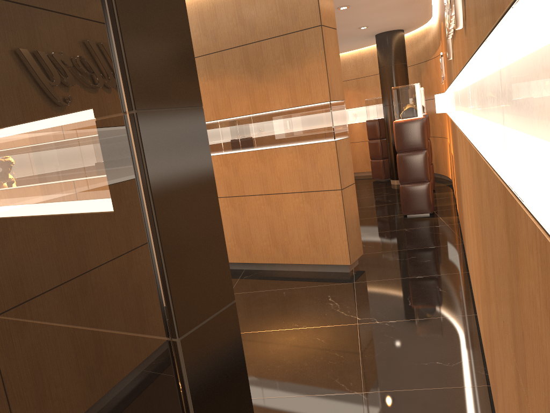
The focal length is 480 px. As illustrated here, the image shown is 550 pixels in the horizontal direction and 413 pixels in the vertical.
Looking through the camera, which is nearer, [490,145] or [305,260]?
[490,145]

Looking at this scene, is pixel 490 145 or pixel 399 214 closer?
pixel 490 145

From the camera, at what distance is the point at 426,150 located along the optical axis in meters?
7.16

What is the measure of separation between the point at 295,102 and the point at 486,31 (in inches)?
148

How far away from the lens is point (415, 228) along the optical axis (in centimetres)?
671

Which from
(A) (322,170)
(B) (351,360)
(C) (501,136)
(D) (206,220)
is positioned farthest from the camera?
(A) (322,170)

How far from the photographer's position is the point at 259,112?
5.29 meters

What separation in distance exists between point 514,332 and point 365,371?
2007 millimetres

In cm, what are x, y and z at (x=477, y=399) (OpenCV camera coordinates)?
(116, 110, 271)

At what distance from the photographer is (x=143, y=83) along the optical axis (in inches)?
68.5

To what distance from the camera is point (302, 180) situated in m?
5.21

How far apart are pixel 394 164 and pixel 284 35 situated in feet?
20.8

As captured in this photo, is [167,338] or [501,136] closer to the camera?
[501,136]

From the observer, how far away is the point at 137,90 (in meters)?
1.71

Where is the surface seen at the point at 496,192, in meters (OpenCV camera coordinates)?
(0.69, -0.04, 1.48)

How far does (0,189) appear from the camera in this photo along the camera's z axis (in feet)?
3.92

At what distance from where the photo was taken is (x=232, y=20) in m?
5.20

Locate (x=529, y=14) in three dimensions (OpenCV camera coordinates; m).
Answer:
(0.42, -0.31, 0.78)

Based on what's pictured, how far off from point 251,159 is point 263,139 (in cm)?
30

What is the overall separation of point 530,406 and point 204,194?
138 centimetres

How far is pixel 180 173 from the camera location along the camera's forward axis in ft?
6.22

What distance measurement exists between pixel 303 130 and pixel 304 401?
116 inches

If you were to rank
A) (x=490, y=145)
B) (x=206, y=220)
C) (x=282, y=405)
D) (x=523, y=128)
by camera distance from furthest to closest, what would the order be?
(x=282, y=405)
(x=206, y=220)
(x=490, y=145)
(x=523, y=128)
